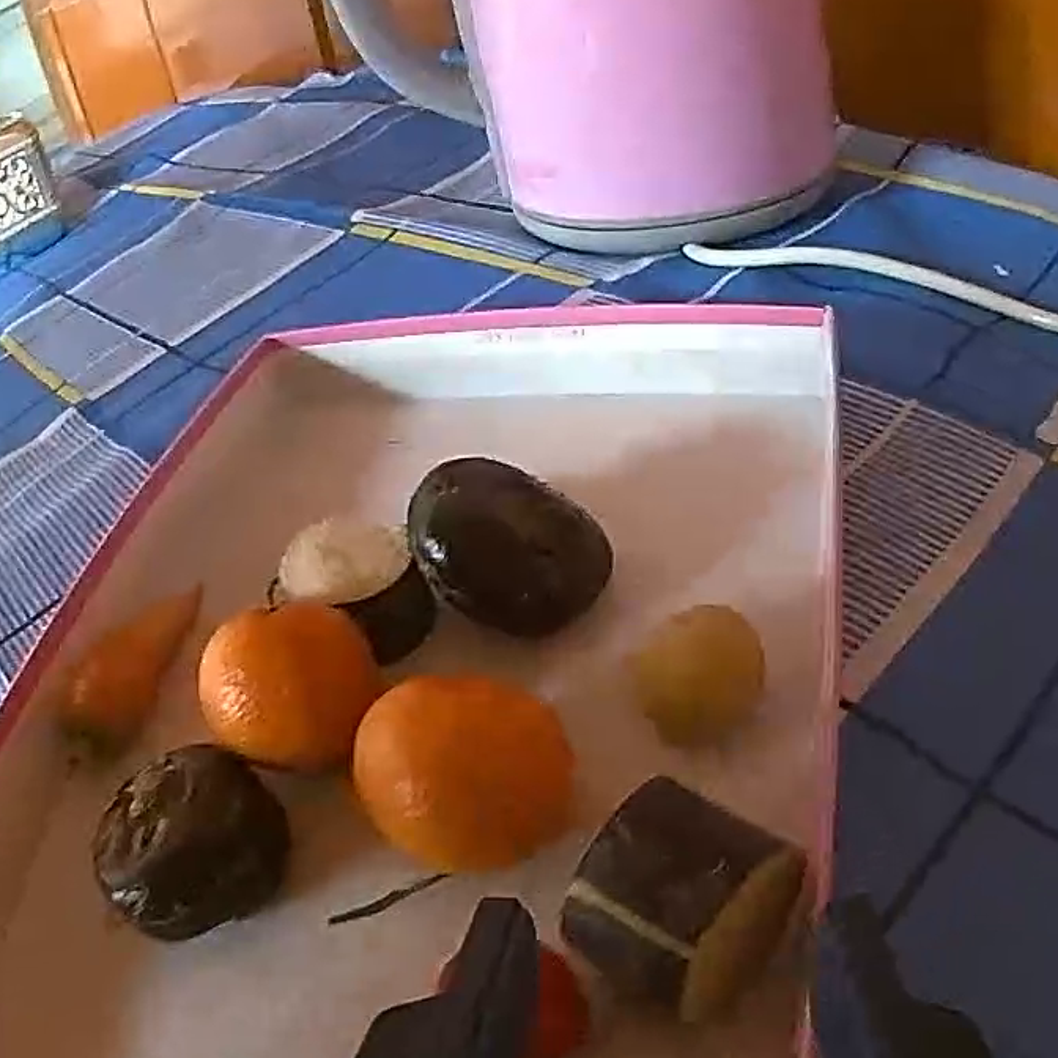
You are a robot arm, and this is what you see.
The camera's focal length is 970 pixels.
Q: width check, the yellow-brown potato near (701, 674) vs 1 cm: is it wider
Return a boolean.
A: true
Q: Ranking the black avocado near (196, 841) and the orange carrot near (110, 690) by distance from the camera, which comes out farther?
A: the orange carrot
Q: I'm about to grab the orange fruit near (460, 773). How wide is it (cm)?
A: 4.0 cm
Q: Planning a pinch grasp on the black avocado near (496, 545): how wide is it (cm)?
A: 4.8 cm
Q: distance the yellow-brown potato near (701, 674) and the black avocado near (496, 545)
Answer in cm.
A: 5.4 cm
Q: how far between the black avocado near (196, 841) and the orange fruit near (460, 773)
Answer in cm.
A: 5.6 cm
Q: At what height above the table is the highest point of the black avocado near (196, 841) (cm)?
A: 2.9 cm
